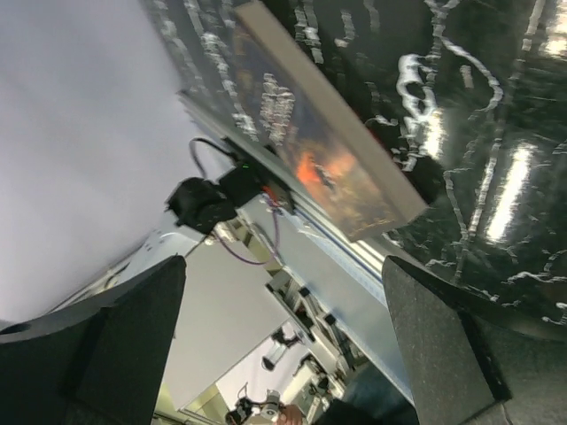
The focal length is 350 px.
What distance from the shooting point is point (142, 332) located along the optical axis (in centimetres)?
10.6

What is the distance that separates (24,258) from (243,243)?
2.21 m

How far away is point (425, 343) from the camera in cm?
10.3

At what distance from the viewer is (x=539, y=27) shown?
0.429 feet

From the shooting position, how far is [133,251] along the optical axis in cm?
91.3

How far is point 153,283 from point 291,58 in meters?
0.21

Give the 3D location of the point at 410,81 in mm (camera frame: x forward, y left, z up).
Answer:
(198, -71, 78)

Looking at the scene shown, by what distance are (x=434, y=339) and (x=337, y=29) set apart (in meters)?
0.20

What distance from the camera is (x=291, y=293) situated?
2.65 metres

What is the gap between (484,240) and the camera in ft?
0.77

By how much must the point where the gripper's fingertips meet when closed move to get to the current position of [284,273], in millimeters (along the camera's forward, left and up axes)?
(2482, 15, -411)

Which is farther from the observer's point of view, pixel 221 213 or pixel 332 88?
pixel 221 213

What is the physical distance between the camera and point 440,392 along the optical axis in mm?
93

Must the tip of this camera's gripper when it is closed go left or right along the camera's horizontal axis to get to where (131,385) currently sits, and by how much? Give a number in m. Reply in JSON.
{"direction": "left", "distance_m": 0.043}

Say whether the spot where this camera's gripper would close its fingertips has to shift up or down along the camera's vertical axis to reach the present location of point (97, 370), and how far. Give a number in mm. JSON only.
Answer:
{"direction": "down", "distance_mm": 17}

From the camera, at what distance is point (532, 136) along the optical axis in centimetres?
15.9

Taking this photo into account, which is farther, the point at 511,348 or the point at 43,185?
the point at 43,185

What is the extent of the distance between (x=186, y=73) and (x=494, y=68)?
54.0cm

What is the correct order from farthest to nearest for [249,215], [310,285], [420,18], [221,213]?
[249,215] > [310,285] > [221,213] > [420,18]

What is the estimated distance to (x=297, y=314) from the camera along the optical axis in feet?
8.05

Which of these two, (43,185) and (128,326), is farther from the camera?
(43,185)

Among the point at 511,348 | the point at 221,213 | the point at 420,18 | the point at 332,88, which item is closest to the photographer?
the point at 511,348

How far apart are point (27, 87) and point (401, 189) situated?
658mm

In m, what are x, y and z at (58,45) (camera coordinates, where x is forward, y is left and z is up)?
(0.582, 0.388, 0.290)

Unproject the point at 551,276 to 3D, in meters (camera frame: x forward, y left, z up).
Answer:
(0.204, -0.157, -0.036)

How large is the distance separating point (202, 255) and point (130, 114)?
7.138 ft

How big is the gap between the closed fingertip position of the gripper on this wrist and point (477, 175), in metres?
0.13
